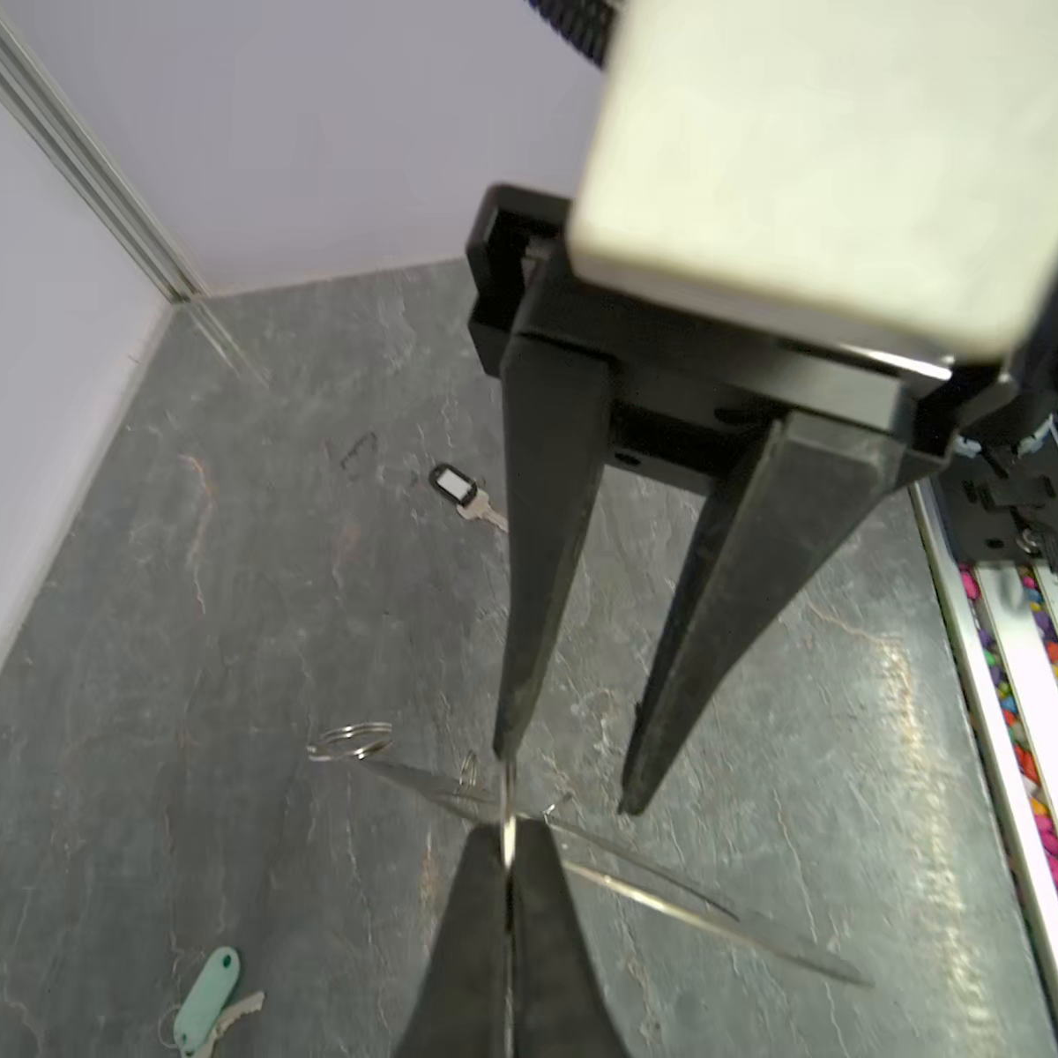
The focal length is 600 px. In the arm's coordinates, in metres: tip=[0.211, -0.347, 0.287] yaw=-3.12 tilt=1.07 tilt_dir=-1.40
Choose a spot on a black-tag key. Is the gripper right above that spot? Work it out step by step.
Black-tag key: pixel (458, 486)
Where the gripper would land: (635, 917)
Error right in the image ≈ -0.104 m
Error up in the image ≈ 0.280 m
Image right, in the arm's axes = (cos(yaw), sin(yaw)) = (cos(-3.12), sin(-3.12)) = (-1.000, -0.022)
Image up, in the arm's axes = (-sin(yaw), cos(yaw)) = (0.022, -1.000)
Move = error right × image right + error up × image up = -0.104 × (-1.000, -0.022) + 0.280 × (0.022, -1.000) = (0.110, -0.278) m
New position = tip + move = (0.211, -0.347) + (0.110, -0.278) = (0.321, -0.625) m
Length of the move = √(0.110² + (-0.278)²) = 0.299 m
Lined up (within 0.02 m)? 0.299 ≥ 0.02, so no
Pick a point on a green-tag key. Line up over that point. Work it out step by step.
Green-tag key: pixel (208, 994)
Where the gripper would land: (635, 917)
Error right in the image ≈ -0.251 m
Error up in the image ≈ -0.034 m
Image right, in the arm's axes = (cos(yaw), sin(yaw)) = (cos(-3.12), sin(-3.12)) = (-1.000, -0.022)
Image up, in the arm's axes = (-sin(yaw), cos(yaw)) = (0.022, -1.000)
Move = error right × image right + error up × image up = -0.251 × (-1.000, -0.022) + (-0.034) × (0.022, -1.000) = (0.250, 0.040) m
New position = tip + move = (0.211, -0.347) + (0.250, 0.040) = (0.461, -0.307) m
Length of the move = √(0.250² + 0.040²) = 0.253 m
Lined up before moving (within 0.02 m)? 0.253 ≥ 0.02, so no
